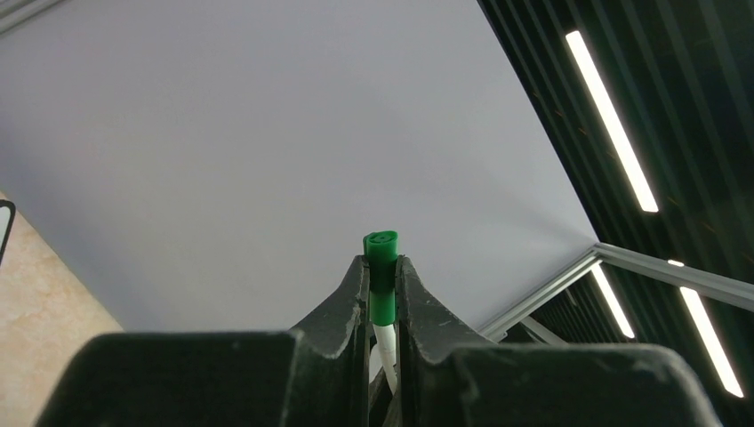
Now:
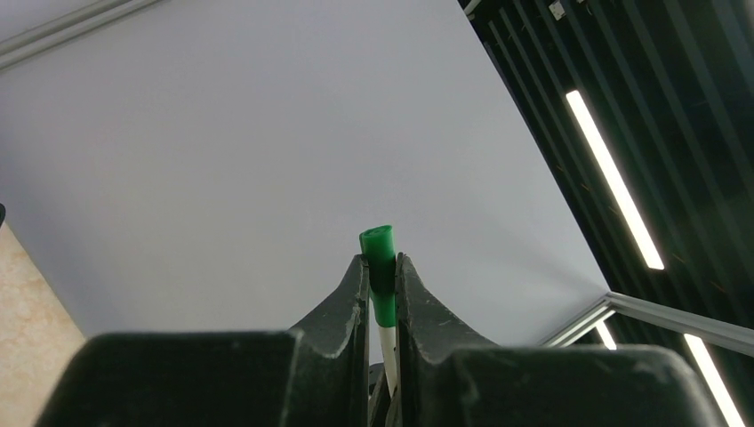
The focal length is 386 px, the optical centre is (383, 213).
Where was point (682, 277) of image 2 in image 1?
[675, 220]
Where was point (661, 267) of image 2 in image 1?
[655, 209]
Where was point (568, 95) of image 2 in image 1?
[568, 35]
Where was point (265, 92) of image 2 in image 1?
[252, 57]
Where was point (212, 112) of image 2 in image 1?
[200, 82]
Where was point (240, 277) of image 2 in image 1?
[242, 243]
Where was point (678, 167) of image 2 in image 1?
[677, 109]
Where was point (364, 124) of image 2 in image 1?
[354, 86]
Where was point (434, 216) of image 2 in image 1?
[427, 177]
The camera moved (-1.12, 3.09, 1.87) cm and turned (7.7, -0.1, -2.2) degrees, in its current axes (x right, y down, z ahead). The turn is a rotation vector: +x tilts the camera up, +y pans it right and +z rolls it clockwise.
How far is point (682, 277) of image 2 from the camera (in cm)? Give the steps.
Match in image 1: (675, 220)
Lens distortion: small
With the camera's turn undone = (675, 220) rotated by (-7.7, 0.1, 2.2) degrees = (679, 284)
Parallax in y = 284 - 277 = 7 px, too small to triangulate
Depth by eye: about 230.1 cm
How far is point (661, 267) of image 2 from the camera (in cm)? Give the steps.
Match in image 1: (655, 209)
Lens distortion: small
With the camera's turn undone = (655, 209) rotated by (-7.7, 0.1, 2.2) degrees = (658, 272)
Parallax in y = 272 - 267 = 5 px, too small to triangulate
Depth by eye: about 230.3 cm
